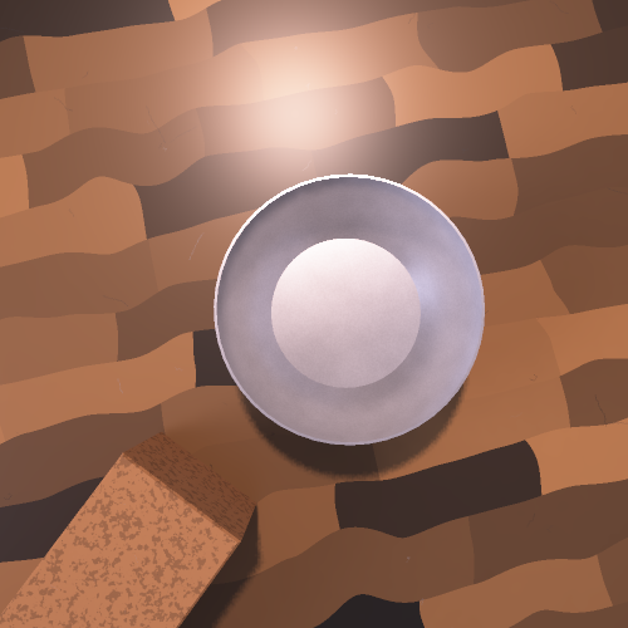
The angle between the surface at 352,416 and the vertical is 31°.
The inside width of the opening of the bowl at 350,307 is 98 millimeters.
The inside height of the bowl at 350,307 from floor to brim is 38 millimeters.
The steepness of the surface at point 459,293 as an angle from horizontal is 68°.
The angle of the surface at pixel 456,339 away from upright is 23°.
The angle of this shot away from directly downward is 3°.
